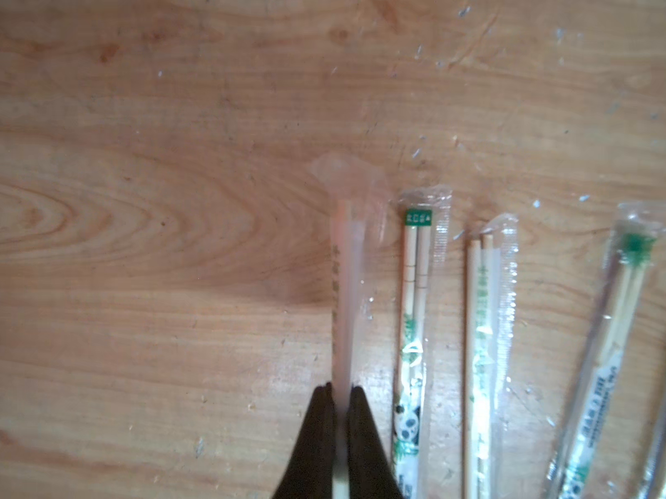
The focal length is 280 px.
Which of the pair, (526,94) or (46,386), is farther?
(46,386)

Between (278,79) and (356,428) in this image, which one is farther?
(278,79)

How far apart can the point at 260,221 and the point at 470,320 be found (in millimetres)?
100

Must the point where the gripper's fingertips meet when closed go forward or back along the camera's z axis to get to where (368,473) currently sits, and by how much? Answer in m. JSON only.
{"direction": "back", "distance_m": 0.039}

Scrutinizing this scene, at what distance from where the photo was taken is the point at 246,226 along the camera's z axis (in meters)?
0.122

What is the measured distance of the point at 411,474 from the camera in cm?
13.3

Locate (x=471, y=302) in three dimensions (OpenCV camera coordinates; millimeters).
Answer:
(60, 21, 120)

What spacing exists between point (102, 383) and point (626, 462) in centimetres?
25.1

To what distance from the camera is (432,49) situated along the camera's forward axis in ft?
0.350

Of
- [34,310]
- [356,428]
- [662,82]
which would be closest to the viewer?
[356,428]

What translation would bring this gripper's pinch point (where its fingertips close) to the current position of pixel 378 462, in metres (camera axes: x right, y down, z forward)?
(0.009, -0.006, -0.037)

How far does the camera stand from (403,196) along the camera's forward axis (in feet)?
0.382

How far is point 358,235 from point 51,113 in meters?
0.141

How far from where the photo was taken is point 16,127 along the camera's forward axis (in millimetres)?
122

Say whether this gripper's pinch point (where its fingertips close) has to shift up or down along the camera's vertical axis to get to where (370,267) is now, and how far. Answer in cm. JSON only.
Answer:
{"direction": "up", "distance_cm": 4.1}

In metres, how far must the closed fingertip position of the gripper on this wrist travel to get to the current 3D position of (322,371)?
0.036

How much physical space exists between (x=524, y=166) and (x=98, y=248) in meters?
0.188

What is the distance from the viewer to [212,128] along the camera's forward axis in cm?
11.7

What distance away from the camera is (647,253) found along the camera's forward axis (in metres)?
0.113

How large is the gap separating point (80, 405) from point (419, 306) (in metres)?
0.174

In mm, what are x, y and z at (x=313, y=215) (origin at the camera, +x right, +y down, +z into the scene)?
(-8, -14, 120)

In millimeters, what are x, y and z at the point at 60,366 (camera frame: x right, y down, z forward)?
(-134, 54, 140)

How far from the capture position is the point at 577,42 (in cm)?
10.3

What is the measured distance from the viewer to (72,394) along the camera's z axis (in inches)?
5.61

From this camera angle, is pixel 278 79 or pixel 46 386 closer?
pixel 278 79

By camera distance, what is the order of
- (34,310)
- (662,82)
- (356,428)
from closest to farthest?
(356,428) → (662,82) → (34,310)
